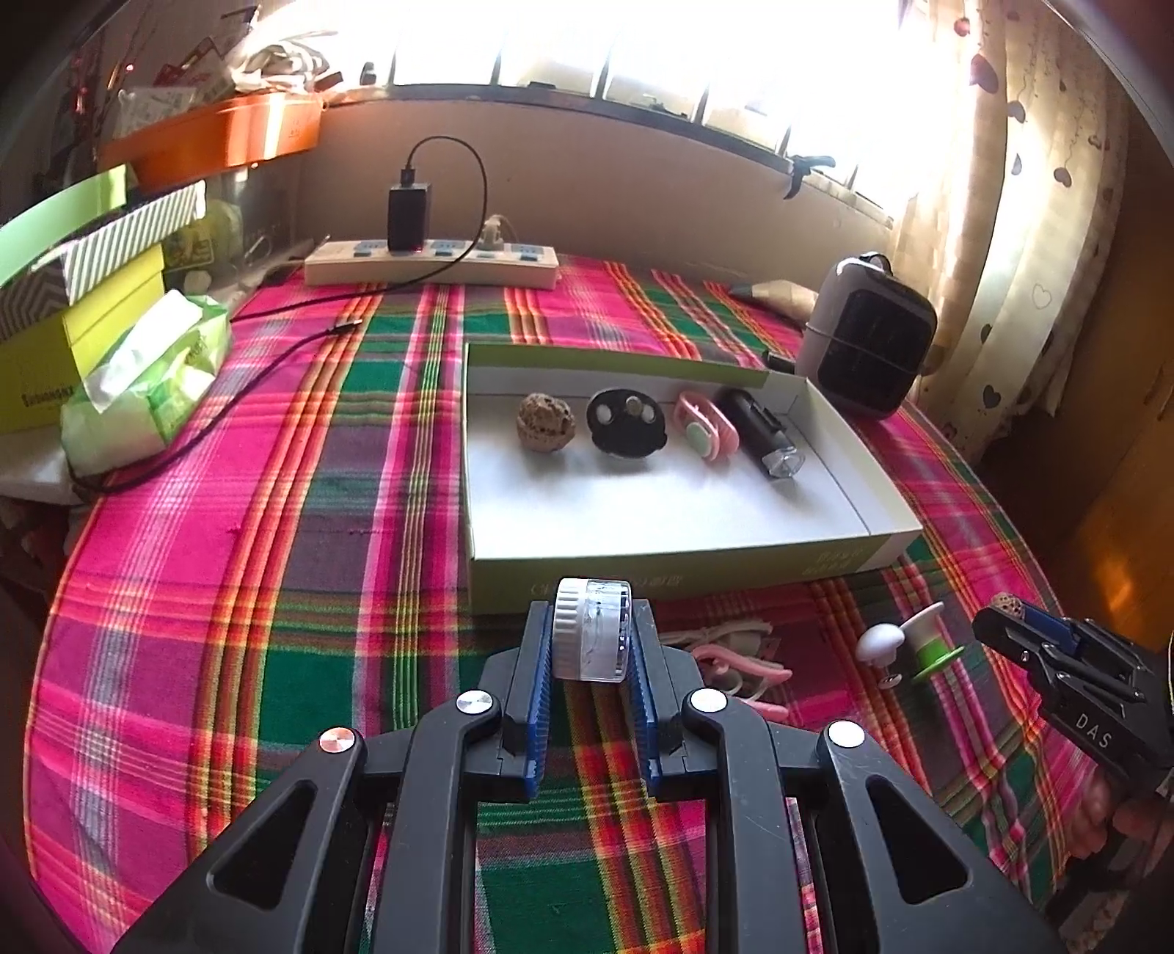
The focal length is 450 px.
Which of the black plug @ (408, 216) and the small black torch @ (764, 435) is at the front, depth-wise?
the small black torch
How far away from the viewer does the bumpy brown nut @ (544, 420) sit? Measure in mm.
217 mm
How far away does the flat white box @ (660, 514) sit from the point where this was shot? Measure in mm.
221 mm
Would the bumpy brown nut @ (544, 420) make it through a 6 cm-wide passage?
yes
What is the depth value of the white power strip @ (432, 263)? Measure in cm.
37 cm
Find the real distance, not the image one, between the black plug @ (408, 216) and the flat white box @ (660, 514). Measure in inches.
14 in
